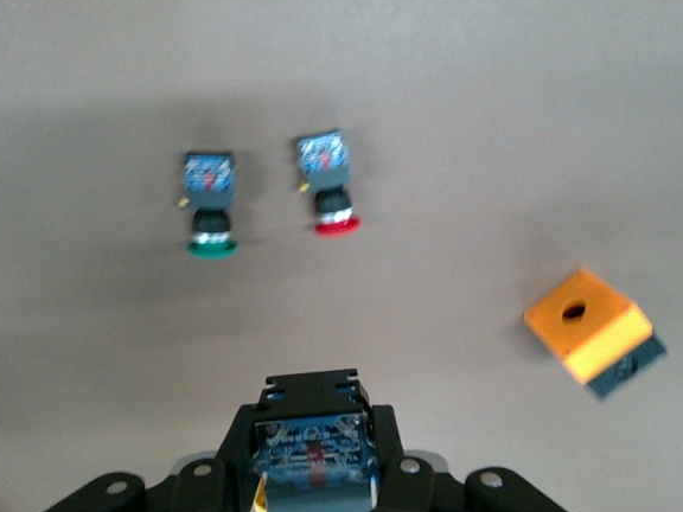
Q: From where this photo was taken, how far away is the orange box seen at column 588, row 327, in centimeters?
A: 37.7 cm
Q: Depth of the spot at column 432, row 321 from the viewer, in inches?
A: 17.1 in
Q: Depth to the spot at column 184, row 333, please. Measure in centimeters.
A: 41.2 cm
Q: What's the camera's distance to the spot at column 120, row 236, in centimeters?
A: 37.2 cm
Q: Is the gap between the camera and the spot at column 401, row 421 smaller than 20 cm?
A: No
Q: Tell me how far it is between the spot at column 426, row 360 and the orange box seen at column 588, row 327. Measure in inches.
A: 5.9 in
